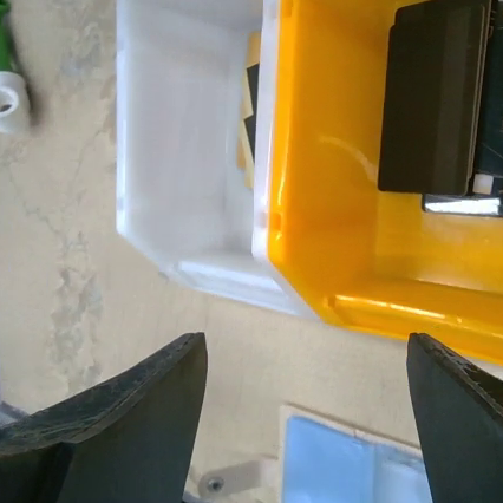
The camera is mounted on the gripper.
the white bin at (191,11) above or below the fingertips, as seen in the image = above
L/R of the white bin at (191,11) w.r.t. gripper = left
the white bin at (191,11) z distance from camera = 28.5 cm
